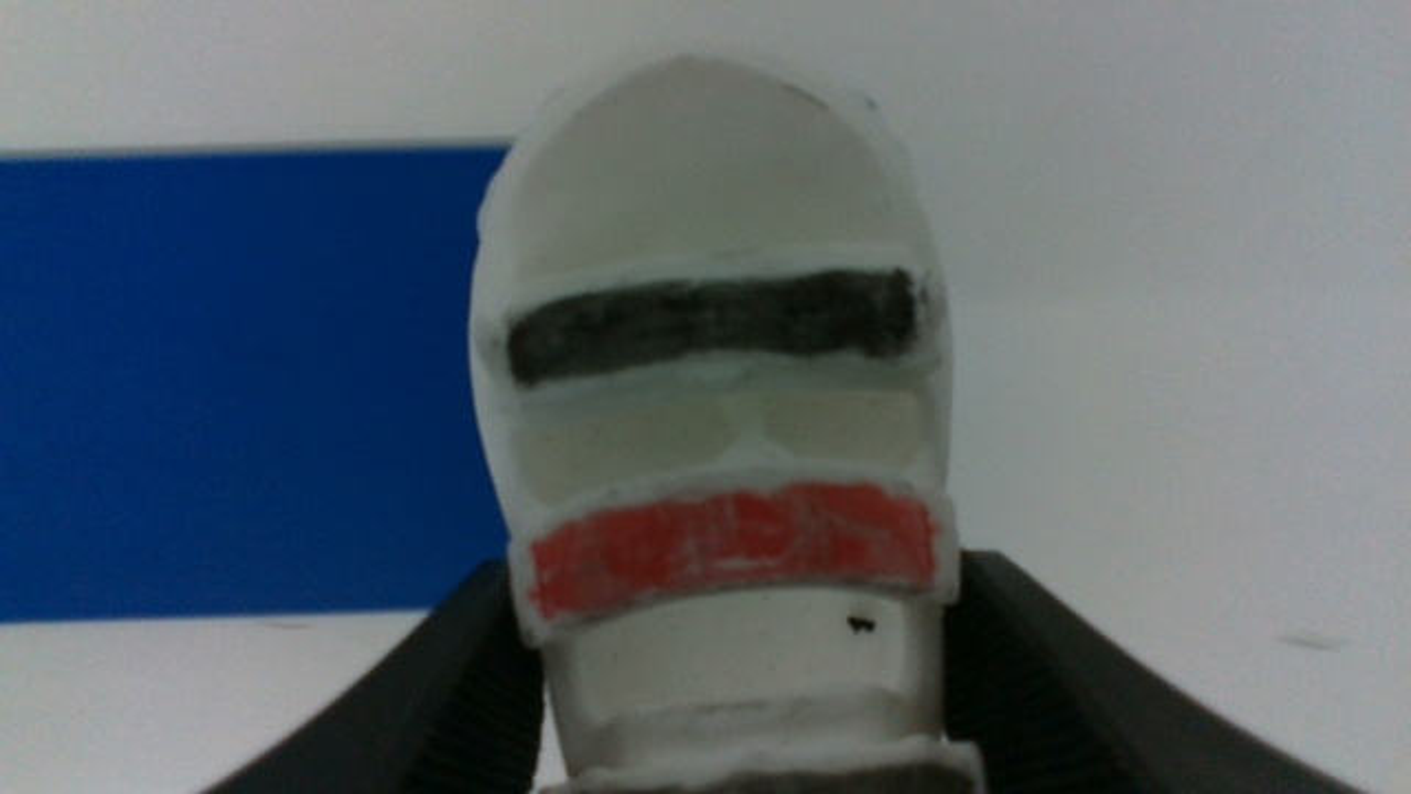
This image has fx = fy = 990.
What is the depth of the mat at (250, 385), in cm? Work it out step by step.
True size ≈ 9.1 cm
Edges: (244, 155), (257, 613)
Size in pixels = √((257 - 244)² + (613 - 155)²) = 458 px
Distance from the camera = focal length · true size / size in pixels = 990 · 9.1 / 458 = 19.7 cm
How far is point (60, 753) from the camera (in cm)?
21.1
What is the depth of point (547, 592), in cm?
9.6
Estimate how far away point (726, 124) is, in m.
0.102
